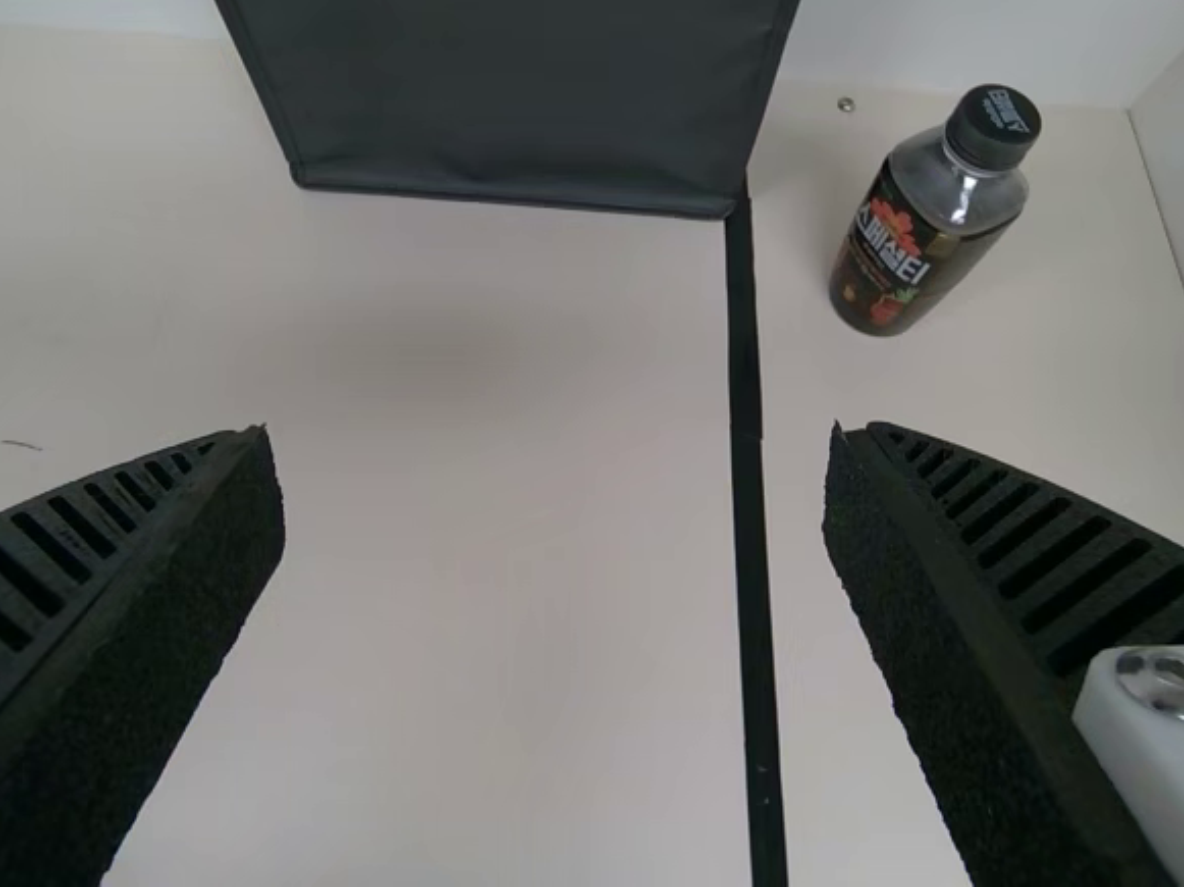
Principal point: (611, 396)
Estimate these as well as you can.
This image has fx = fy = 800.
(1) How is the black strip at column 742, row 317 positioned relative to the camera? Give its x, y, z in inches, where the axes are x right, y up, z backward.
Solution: 3.3, 2.0, -19.9
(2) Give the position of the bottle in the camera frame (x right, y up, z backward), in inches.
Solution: 6.6, 4.0, -15.5
